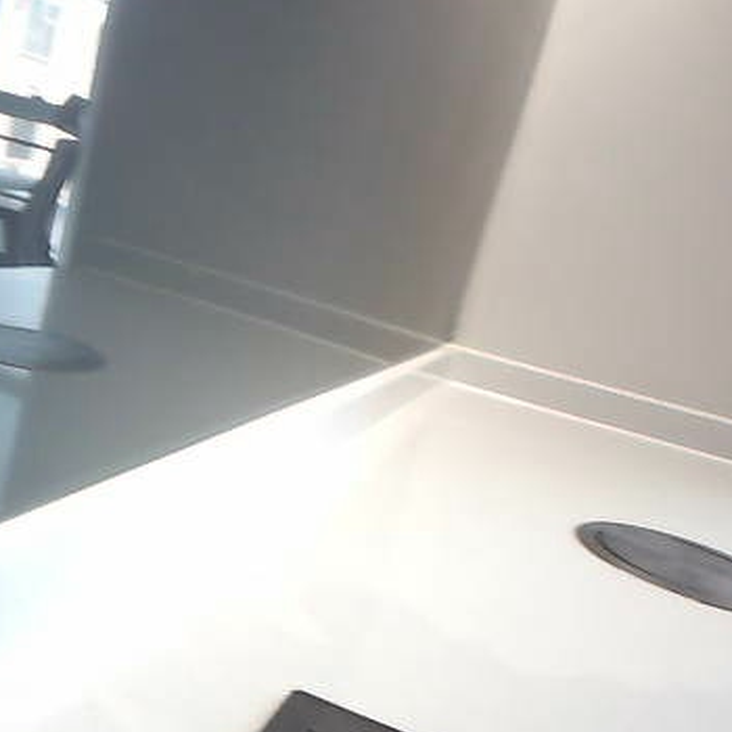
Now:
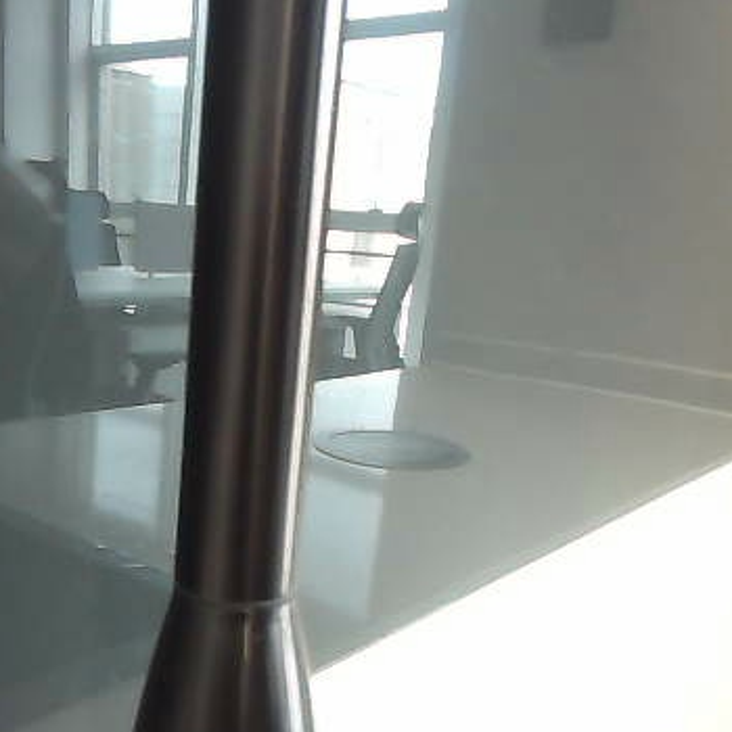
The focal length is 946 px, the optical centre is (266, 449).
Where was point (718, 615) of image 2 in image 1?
[307, 525]
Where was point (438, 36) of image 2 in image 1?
out of view
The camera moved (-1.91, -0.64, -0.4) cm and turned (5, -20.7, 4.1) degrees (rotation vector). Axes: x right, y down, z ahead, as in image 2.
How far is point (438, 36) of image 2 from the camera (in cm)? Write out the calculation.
In image 1: out of view, so can't triangulate
Depth ≈ 33.0 cm
